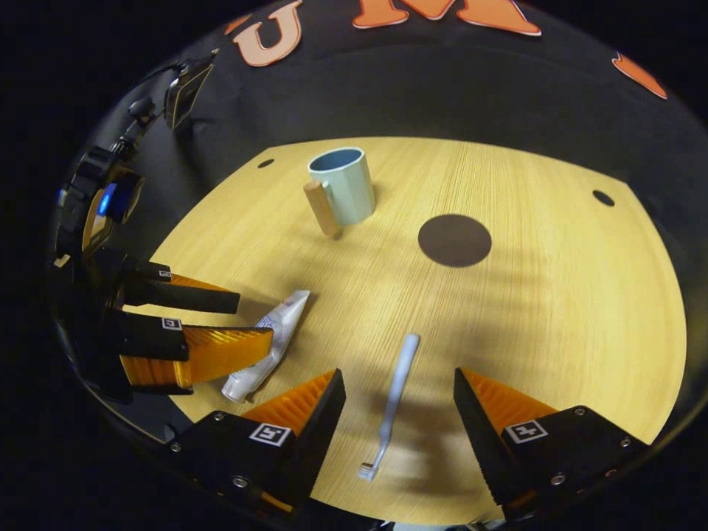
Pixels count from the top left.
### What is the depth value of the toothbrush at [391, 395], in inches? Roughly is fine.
6 inches

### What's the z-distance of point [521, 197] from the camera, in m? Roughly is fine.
0.27 metres

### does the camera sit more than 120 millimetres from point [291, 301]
yes

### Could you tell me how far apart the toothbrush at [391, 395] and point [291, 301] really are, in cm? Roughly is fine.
13 centimetres

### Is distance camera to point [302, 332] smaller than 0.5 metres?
yes

